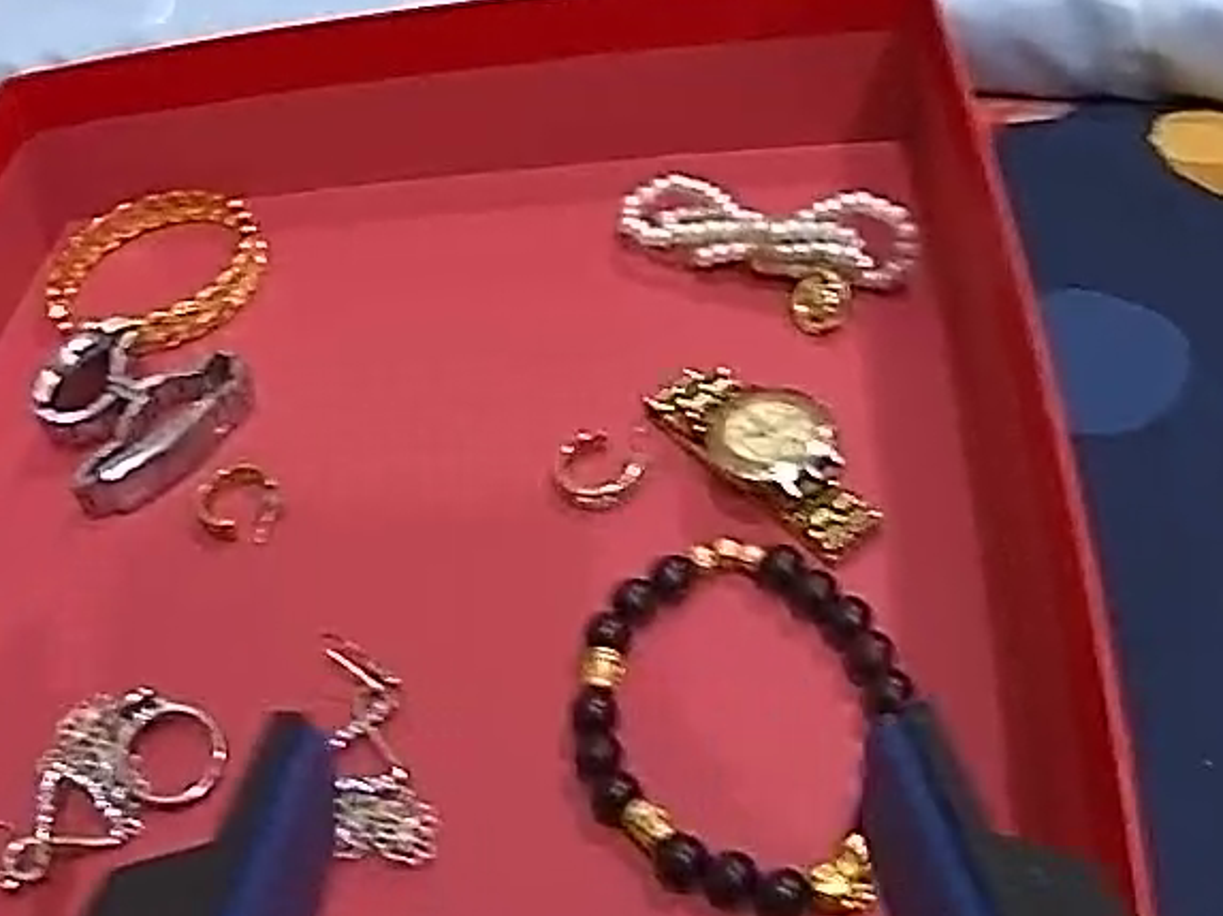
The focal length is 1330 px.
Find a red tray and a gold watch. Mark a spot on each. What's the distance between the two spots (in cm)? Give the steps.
Red tray: pixel (453, 308), depth ≈ 29.3 cm
Gold watch: pixel (750, 434), depth ≈ 23.4 cm
Difference in the image plane ≈ 6.5 cm
Depth difference = 29.3 - 23.4 = 5.9 cm
Distance = sqrt(difference in the image plane^2 + depth difference^2) = sqrt(6.5^2 + 5.9^2) = 8.8 cm
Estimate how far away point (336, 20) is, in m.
0.302
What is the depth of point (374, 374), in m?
0.281
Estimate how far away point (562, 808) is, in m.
0.202
